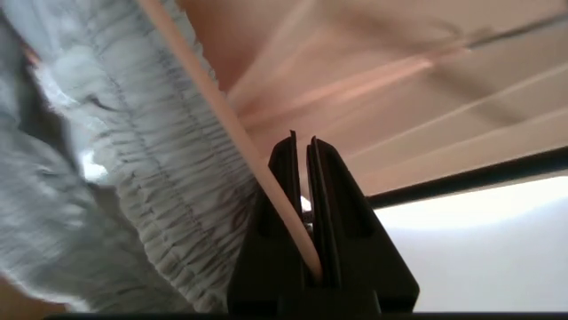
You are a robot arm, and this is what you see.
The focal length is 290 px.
distance camera to the point at (394, 222):
1225 millimeters
spatial distance the point at (394, 222) to the point at (476, 218):
312 millimeters
farthest of the point at (414, 255) and the point at (476, 218):
The point at (414, 255)
